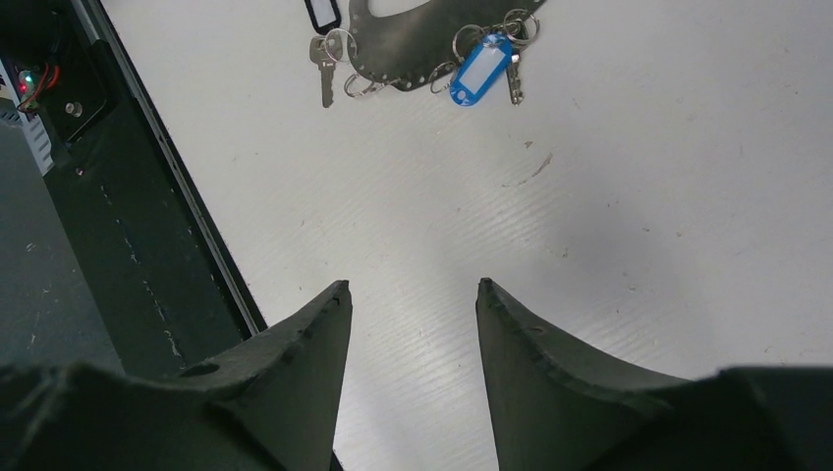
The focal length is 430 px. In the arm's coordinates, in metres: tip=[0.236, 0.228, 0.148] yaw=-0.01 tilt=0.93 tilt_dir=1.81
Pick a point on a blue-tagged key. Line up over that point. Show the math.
Blue-tagged key: pixel (490, 58)
Spot straight below the gripper: (480, 269)
Gap right in the image ~ 0.009 m
Gap up in the image ~ 0.136 m
Image right, in the arm's axes = (cos(yaw), sin(yaw)) = (cos(-0.01), sin(-0.01)) = (1.000, -0.010)
Image up, in the arm's axes = (-sin(yaw), cos(yaw)) = (0.010, 1.000)
Move = gap right * image right + gap up * image up = 0.009 * (1.000, -0.010) + 0.136 * (0.010, 1.000) = (0.010, 0.136) m
New position = tip + move = (0.236, 0.228) + (0.010, 0.136) = (0.246, 0.364) m
Length of the move = sqrt(0.010**2 + 0.136**2) = 0.136 m
Lined up before the move (within 0.02 m)? 0.136 >= 0.02, so no
